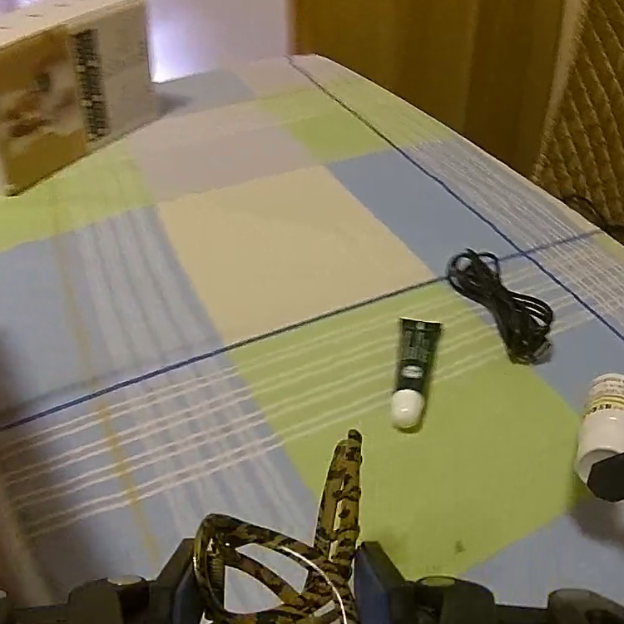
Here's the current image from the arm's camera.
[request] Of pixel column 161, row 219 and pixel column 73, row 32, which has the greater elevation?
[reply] pixel column 73, row 32
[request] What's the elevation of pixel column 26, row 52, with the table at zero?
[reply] 12.2cm
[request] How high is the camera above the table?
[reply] 24.0cm
